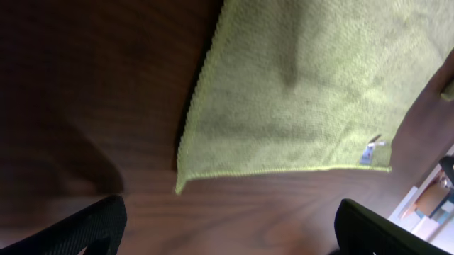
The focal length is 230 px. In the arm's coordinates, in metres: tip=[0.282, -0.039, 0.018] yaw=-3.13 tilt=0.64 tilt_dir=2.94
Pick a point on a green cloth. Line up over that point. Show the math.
Green cloth: at (320, 66)
Going straight down, the gripper lands at: (188, 164)
Offset right in the picture ~ 0.091 m
Offset up in the picture ~ 0.035 m
Picture right, in the arm's axes = (cos(yaw), sin(yaw)) = (cos(-3.13), sin(-3.13)) = (-1.000, -0.012)
Picture up, in the arm's axes = (-sin(yaw), cos(yaw)) = (0.012, -1.000)
Move = offset right * picture right + offset up * picture up = 0.091 * (-1.000, -0.012) + 0.035 * (0.012, -1.000) = (-0.091, -0.036) m
Goal = tip + move = (0.282, -0.039) + (-0.091, -0.036) = (0.191, -0.075) m
Length of the move = sqrt((-0.091)**2 + (-0.036)**2) = 0.098 m
Lined up already (within 0.02 m)? 0.098 >= 0.02, so no
